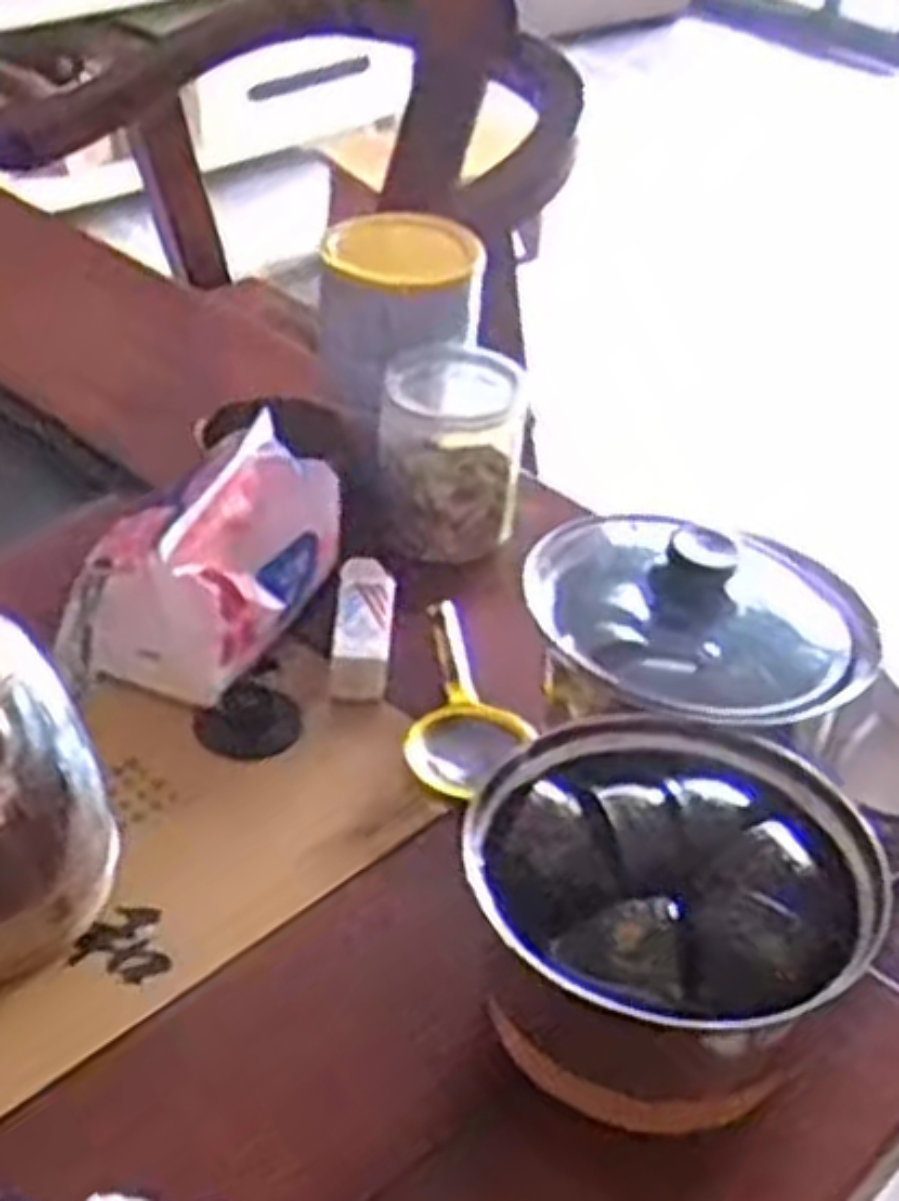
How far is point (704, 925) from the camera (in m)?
0.55
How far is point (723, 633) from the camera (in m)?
0.64
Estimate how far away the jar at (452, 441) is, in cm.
86.3
